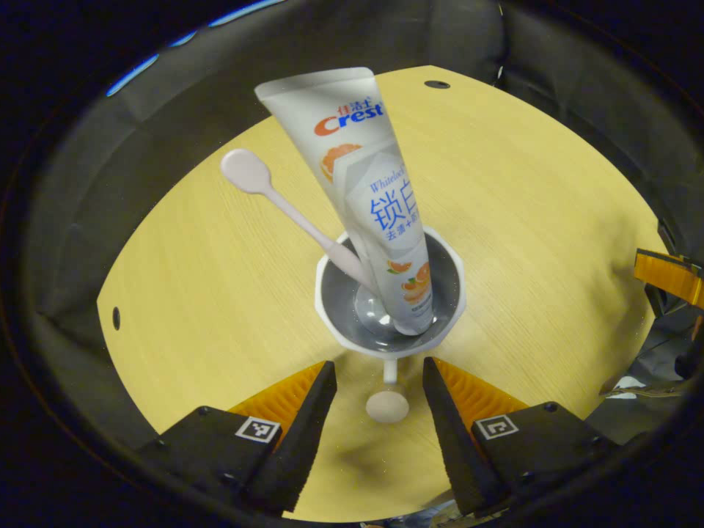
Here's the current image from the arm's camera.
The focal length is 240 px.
The distance between the camera and pixel [251, 307] comes out to 223 millimeters.
Pixel [224, 134] sits 345 millimeters from the camera.
The distance between the camera and pixel [422, 218] comes out to 206 millimeters.
The 3D distance between pixel [224, 134] and pixel [422, 218] comes to 431 millimeters.
